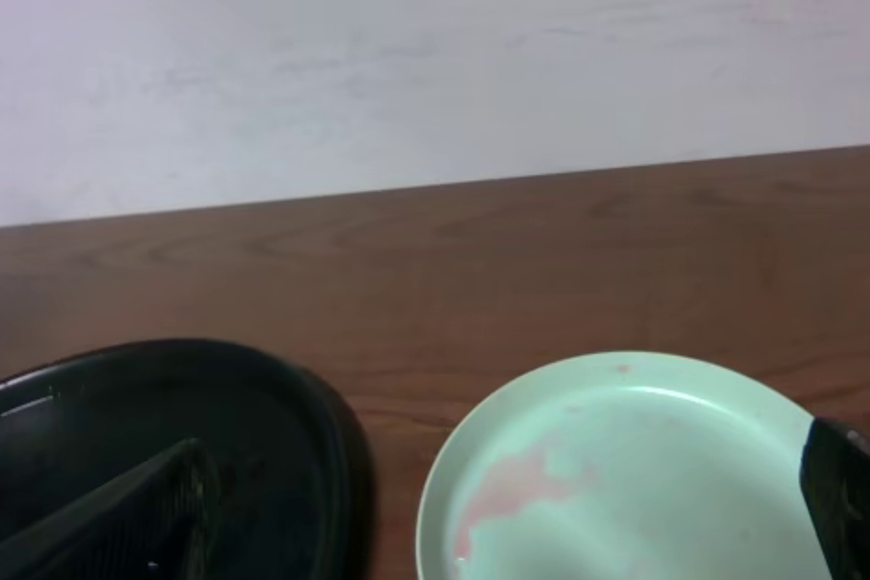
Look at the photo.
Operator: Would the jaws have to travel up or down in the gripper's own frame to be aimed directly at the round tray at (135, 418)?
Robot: down
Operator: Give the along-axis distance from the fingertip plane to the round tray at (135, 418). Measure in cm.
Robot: 22.5 cm
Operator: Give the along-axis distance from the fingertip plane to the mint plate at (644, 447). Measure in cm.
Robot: 15.7 cm
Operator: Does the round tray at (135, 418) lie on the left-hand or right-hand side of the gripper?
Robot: left
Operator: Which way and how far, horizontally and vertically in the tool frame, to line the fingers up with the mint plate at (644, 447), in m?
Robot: right by 0.074 m / down by 0.134 m
